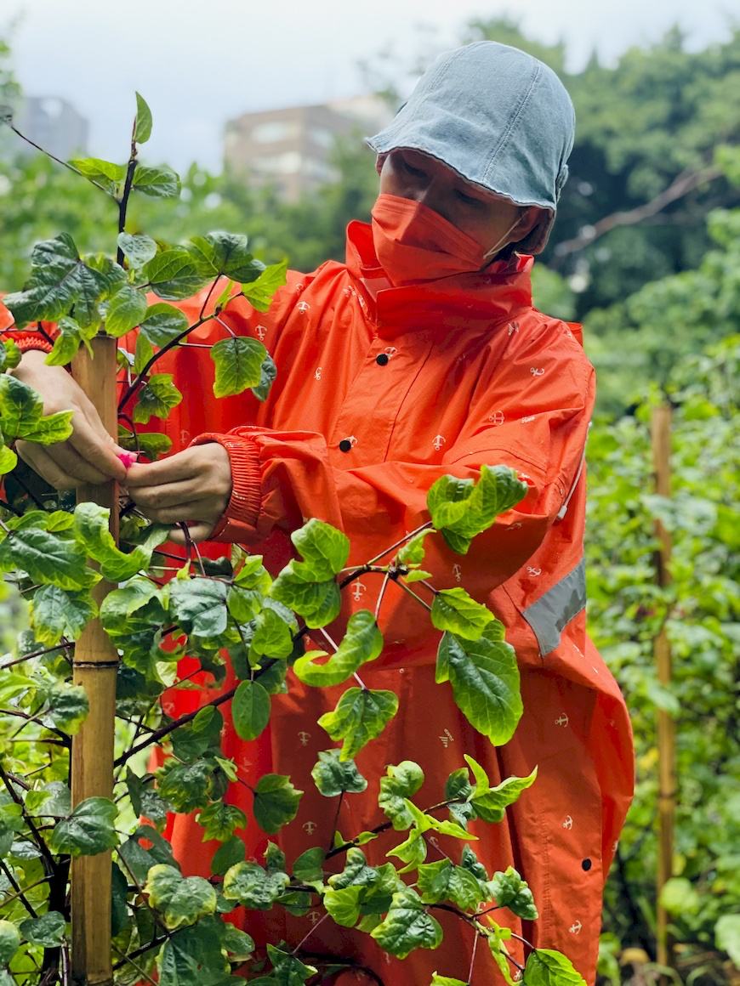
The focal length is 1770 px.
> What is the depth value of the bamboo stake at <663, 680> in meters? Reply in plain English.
Looking through the camera, the bamboo stake at <663, 680> is about 4.45m away.
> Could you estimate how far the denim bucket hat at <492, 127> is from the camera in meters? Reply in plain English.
The distance from the camera to the denim bucket hat at <492, 127> comes out to 2.34m.
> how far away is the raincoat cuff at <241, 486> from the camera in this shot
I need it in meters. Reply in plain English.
The raincoat cuff at <241, 486> is at a depth of 2.05m.
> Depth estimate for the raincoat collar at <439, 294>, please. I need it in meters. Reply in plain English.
The raincoat collar at <439, 294> sits 2.41m from the camera.
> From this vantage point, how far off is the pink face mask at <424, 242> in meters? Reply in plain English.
From the lens, the pink face mask at <424, 242> is about 2.39m away.
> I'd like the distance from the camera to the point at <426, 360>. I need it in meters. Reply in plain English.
As far as I can tell, the point at <426, 360> is 2.44m from the camera.
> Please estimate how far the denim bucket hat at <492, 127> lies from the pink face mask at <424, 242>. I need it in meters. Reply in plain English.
The 3D distance between the denim bucket hat at <492, 127> and the pink face mask at <424, 242> comes to 0.18m.
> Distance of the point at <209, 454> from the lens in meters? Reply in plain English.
The point at <209, 454> is at a depth of 2.03m.
